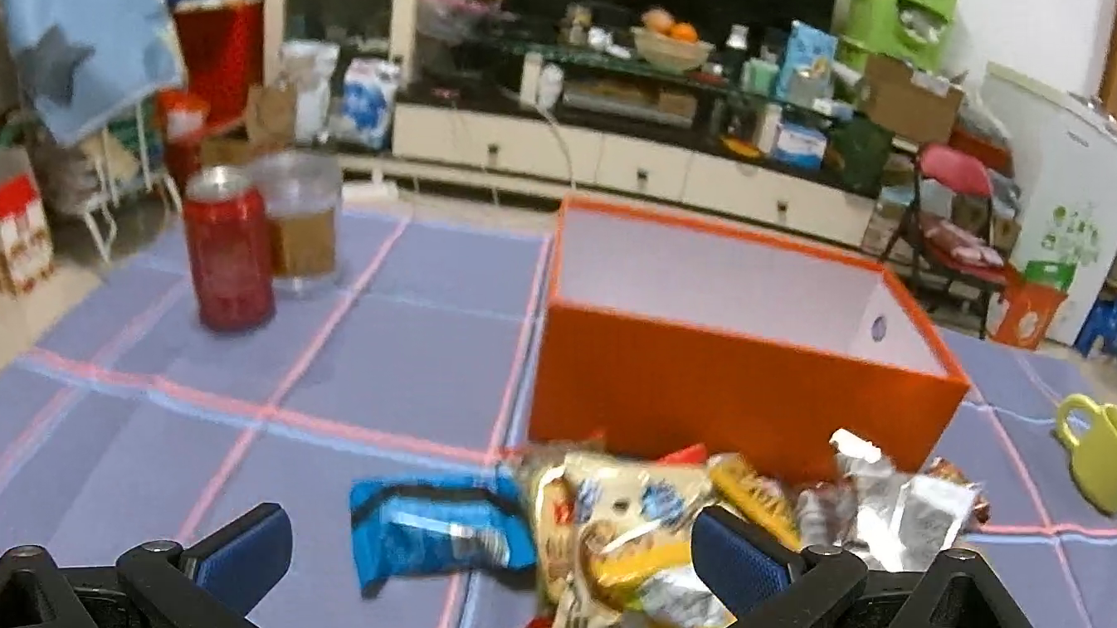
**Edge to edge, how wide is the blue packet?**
5.1 centimeters

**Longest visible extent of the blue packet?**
8.9 centimeters

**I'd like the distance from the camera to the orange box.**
33.2 centimeters

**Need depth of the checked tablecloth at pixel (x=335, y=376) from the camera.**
41.7 centimeters

